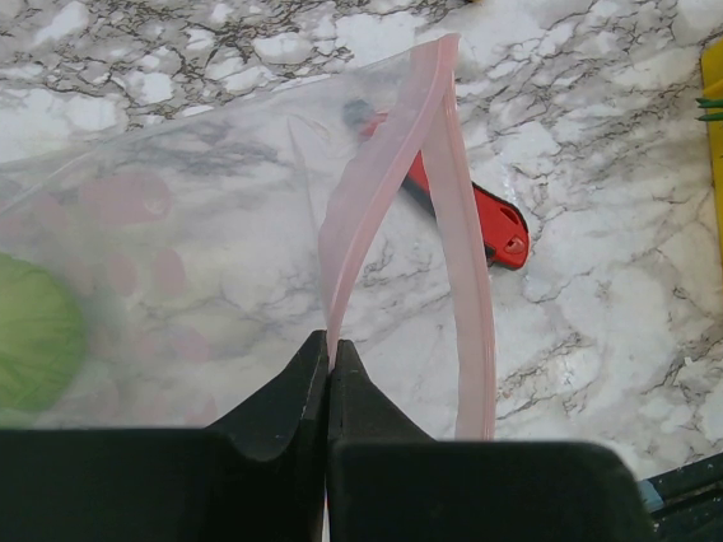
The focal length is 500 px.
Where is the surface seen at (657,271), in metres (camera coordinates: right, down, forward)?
(0.219, 0.001, 0.371)

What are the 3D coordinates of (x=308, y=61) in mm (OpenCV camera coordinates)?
(-37, -145, 349)

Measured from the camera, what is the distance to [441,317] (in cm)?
34.8

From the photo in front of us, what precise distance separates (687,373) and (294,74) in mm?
359

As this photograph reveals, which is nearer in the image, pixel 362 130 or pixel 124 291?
pixel 124 291

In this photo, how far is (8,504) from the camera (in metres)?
0.029

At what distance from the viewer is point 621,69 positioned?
0.380m

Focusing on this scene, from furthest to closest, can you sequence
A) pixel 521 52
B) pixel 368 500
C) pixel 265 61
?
pixel 521 52 → pixel 265 61 → pixel 368 500

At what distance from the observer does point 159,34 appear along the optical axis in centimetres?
33.7

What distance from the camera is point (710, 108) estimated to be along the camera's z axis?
37.8 centimetres

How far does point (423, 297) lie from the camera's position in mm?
347

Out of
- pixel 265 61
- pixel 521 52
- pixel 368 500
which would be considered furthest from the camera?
pixel 521 52

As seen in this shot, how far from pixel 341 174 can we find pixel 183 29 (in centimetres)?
14.6

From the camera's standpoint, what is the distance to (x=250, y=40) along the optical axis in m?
0.345

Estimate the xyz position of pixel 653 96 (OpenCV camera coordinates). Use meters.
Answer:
(0.220, -0.132, 0.381)

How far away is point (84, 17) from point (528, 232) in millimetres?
338

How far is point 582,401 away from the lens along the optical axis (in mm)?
357

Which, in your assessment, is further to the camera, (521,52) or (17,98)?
(521,52)

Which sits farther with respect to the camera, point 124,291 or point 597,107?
point 597,107

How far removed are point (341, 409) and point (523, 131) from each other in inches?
12.92

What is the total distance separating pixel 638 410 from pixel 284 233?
0.285 meters

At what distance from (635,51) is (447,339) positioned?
0.856ft

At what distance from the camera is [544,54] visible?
1.222ft
